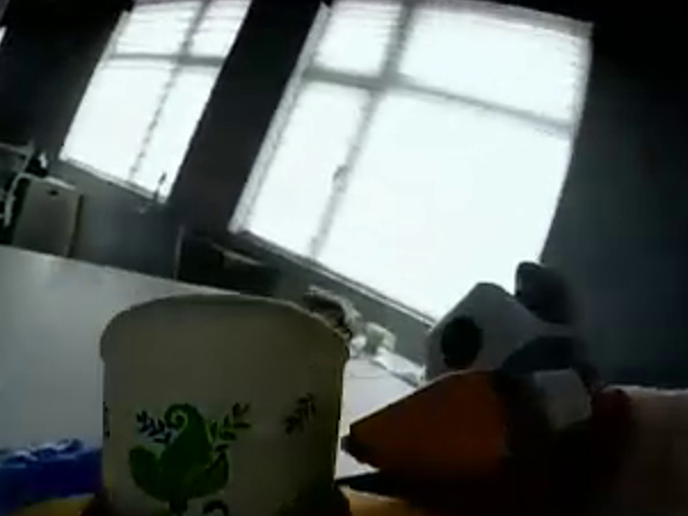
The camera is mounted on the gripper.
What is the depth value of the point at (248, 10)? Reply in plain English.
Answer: The point at (248, 10) has a depth from the camera of 323.9 cm.
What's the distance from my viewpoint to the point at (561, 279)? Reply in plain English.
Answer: Seen from the camera, the point at (561, 279) lies at a depth of 23.4 cm.
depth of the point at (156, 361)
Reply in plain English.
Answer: The estimated depth of the point at (156, 361) from the camera is 9.4 cm.
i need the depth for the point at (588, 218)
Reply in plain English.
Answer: From the viewpoint of this photo, the point at (588, 218) is 204.3 cm away.
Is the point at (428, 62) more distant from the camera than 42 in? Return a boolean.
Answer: True
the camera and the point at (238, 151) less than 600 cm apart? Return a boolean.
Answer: True
